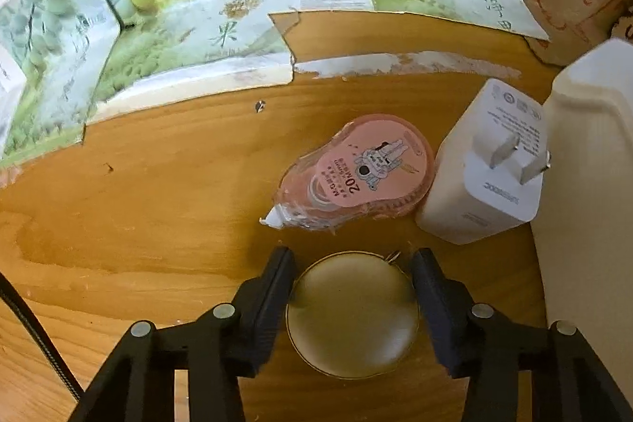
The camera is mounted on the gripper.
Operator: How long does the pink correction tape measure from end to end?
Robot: Around 68mm, longest side.
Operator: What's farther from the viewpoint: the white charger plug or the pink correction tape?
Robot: It would be the pink correction tape.
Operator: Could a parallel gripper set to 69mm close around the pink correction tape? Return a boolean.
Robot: True
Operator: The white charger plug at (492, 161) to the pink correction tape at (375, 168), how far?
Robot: Looks like 51mm.
